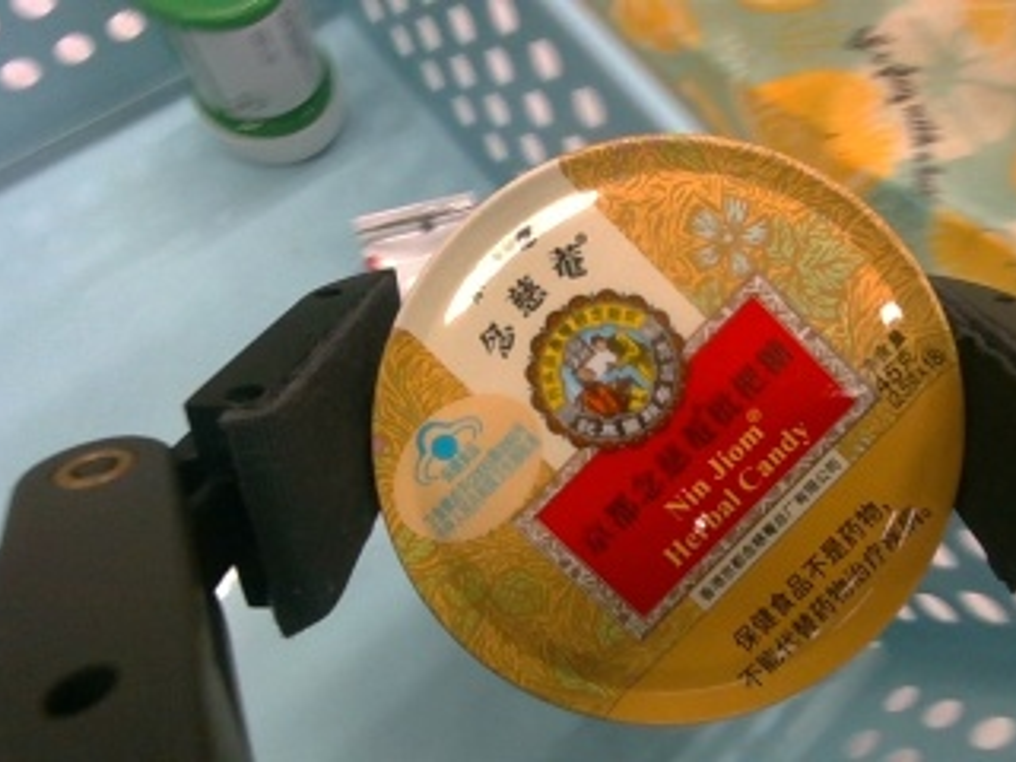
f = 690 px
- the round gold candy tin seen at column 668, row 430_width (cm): 6.6
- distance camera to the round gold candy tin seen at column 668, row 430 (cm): 7.5
